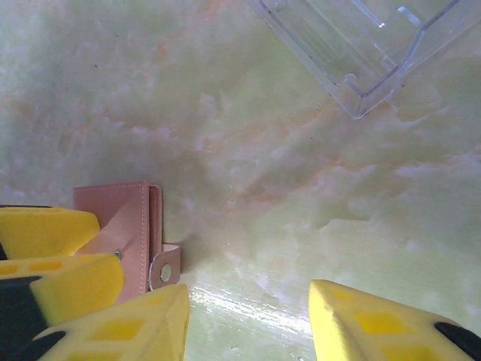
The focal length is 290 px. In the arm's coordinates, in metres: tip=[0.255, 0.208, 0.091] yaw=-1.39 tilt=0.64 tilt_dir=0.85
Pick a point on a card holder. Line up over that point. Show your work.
Card holder: pixel (124, 226)
Where the gripper would land: (306, 251)
Error right in the picture ≈ -0.128 m
Error up in the picture ≈ 0.013 m
Picture right, in the arm's axes = (cos(yaw), sin(yaw)) = (cos(-1.39), sin(-1.39)) = (0.180, -0.984)
Picture up, in the arm's axes = (-sin(yaw), cos(yaw)) = (0.984, 0.180)
Move = error right * picture right + error up * picture up = -0.128 * (0.180, -0.984) + 0.013 * (0.984, 0.180) = (-0.010, 0.128) m
Target = tip + move = (0.255, 0.208) + (-0.010, 0.128) = (0.245, 0.336) m
Length of the move = sqrt((-0.010)^2 + 0.128^2) = 0.128 m
Already lined up (within 0.02 m)? 0.128 >= 0.02, so no
